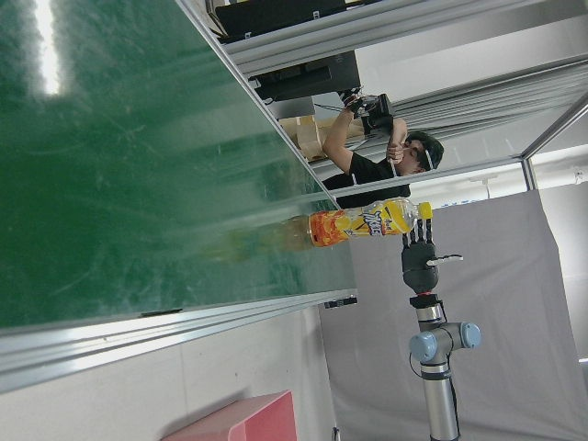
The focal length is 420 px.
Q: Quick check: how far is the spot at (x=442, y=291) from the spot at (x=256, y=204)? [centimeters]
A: 140.7 cm.
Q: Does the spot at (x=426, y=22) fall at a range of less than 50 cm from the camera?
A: No.
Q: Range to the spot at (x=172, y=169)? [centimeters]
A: 27.0 cm.
